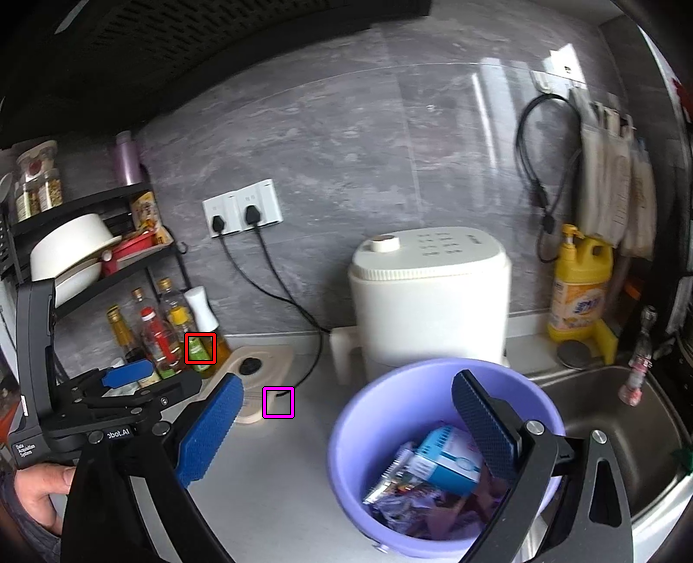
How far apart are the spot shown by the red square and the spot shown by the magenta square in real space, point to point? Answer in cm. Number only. 24.4
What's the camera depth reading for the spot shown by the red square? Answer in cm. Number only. 55.5
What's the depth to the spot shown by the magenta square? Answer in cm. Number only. 47.1
